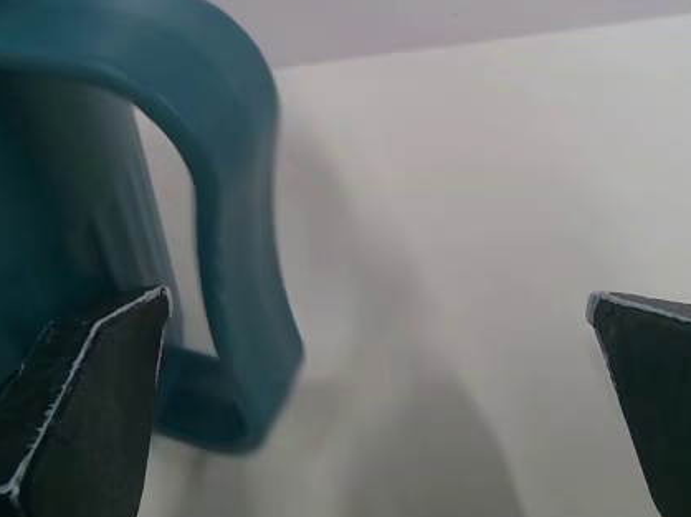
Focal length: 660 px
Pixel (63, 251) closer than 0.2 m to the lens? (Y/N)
Y
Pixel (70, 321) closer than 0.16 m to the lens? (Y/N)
Y
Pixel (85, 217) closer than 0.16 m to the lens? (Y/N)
Y
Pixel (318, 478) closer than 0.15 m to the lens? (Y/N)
Y
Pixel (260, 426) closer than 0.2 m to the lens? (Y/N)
Y
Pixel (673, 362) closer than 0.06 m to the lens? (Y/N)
N
